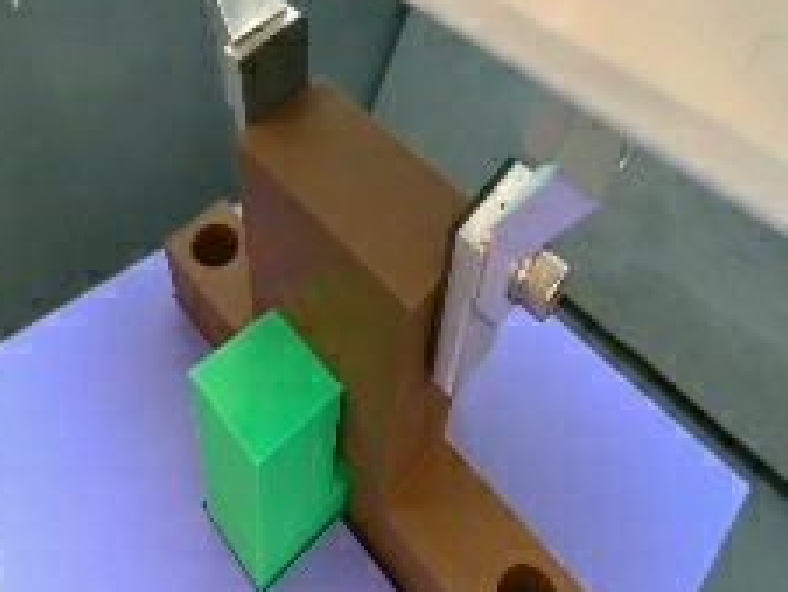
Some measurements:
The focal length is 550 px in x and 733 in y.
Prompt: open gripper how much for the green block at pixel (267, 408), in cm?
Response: I'd put it at 4.1 centimetres.

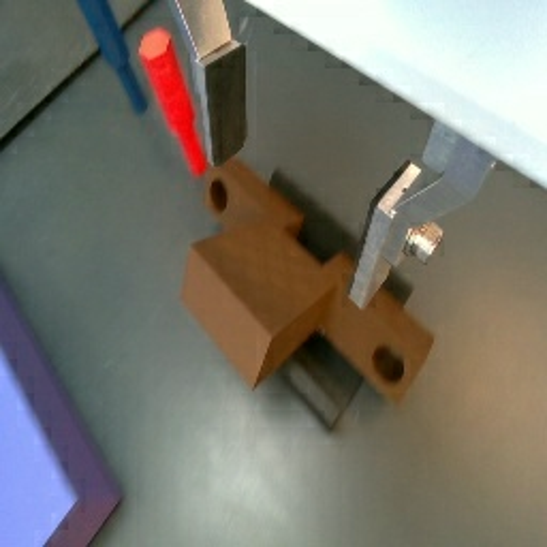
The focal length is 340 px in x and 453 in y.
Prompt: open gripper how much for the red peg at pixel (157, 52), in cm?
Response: I'd put it at 2.2 centimetres.

